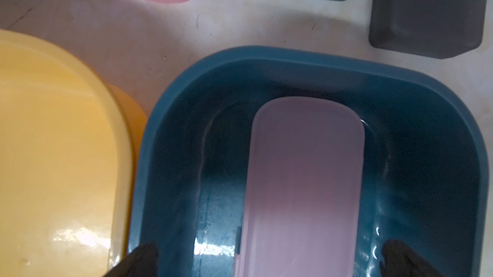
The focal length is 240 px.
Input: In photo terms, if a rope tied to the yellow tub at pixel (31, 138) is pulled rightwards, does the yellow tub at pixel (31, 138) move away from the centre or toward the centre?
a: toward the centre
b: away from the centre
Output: a: toward the centre
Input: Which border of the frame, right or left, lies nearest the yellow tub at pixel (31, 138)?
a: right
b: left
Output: b: left
